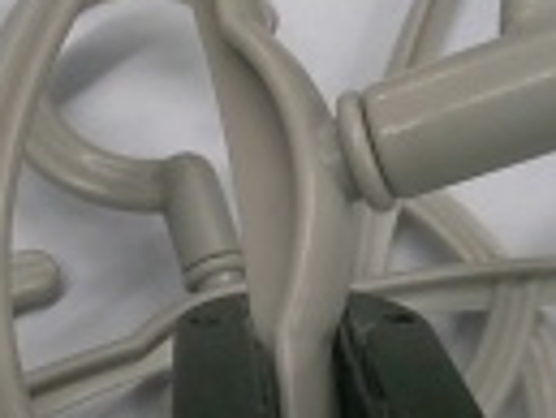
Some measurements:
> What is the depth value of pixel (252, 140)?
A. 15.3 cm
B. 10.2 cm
B
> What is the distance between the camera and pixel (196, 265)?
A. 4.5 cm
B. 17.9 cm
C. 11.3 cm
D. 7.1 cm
B
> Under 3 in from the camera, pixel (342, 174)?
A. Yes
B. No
B
